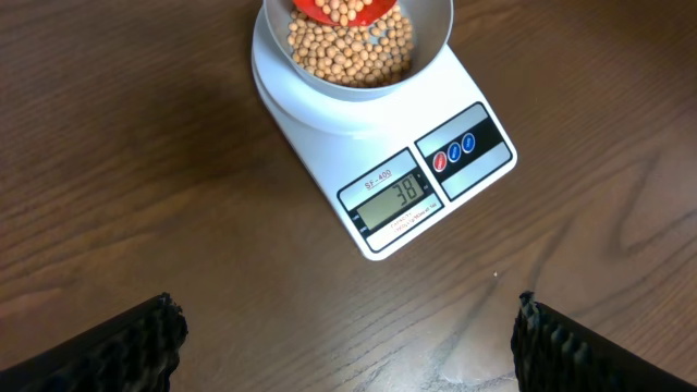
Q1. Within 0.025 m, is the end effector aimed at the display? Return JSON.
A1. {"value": false}

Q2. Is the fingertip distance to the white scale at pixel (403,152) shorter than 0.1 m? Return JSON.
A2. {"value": false}

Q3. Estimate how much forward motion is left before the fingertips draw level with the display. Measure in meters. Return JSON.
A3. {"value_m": 0.174}

